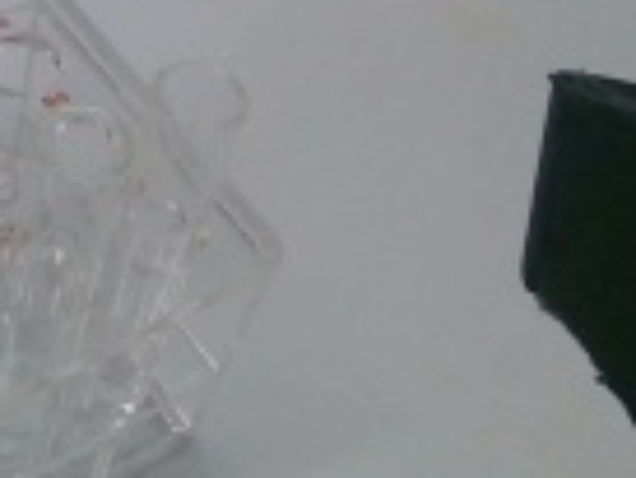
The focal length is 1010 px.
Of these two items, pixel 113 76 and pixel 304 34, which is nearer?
pixel 113 76

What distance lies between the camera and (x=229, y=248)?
0.599 ft

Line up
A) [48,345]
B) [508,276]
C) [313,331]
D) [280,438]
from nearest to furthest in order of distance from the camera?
[48,345], [280,438], [313,331], [508,276]

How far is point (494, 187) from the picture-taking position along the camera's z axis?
0.320 metres

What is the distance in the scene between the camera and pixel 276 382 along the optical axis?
0.834ft

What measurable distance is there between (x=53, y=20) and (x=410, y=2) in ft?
0.619

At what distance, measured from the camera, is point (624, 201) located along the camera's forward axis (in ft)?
0.325

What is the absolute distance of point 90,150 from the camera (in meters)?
0.185

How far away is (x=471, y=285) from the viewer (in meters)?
0.294

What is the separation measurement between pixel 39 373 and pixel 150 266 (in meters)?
0.028

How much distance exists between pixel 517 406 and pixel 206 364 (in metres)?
0.094

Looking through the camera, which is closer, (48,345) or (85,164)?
(48,345)

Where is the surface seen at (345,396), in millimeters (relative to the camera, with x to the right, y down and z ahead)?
(5, 38, 258)

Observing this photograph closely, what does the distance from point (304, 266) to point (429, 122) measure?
77mm

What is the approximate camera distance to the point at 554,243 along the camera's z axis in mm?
109

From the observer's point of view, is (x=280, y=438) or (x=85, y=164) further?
(x=280, y=438)

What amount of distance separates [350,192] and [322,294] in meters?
0.039

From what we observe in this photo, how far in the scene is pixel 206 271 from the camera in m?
0.179

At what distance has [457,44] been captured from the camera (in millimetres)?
359

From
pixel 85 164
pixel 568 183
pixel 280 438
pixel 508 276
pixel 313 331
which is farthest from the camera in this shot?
pixel 508 276

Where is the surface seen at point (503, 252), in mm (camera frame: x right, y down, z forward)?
(49, 3, 305)

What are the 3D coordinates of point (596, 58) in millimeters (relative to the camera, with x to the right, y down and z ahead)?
(93, -64, 376)
